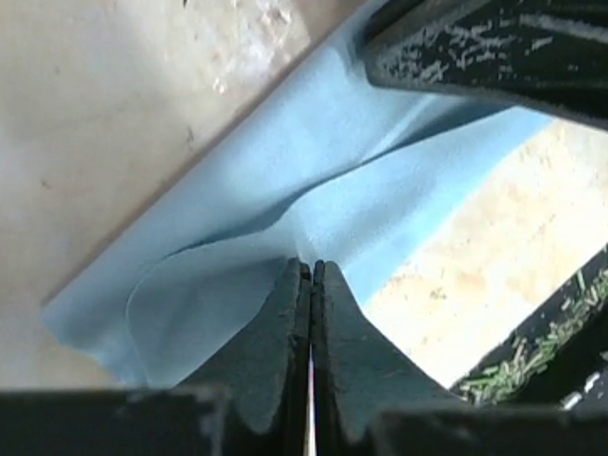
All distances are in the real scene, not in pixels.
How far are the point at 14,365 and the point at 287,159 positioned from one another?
0.069 meters

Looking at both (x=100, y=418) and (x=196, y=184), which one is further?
(x=196, y=184)

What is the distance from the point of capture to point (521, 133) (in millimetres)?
175

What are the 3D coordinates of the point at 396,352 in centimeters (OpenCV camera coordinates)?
(1.3, 1.8, 9.5)

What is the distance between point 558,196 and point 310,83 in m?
0.093

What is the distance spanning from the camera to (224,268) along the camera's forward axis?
0.471ft

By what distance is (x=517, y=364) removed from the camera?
23.1 cm

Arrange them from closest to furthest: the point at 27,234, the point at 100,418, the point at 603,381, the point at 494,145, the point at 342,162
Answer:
the point at 100,418 < the point at 27,234 < the point at 342,162 < the point at 494,145 < the point at 603,381

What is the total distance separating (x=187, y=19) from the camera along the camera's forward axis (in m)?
0.126

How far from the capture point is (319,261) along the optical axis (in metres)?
0.150

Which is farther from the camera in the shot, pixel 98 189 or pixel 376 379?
pixel 98 189

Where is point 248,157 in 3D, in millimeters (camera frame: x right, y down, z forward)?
(-12, -15, 138)

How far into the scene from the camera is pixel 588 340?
0.237 m

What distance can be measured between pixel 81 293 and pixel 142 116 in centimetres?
3.7

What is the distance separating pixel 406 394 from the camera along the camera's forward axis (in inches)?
3.23

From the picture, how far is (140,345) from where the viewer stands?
140 mm

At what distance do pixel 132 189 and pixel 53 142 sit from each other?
18 mm

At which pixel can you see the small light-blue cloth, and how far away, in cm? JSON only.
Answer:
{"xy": [319, 177], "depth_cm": 14.9}
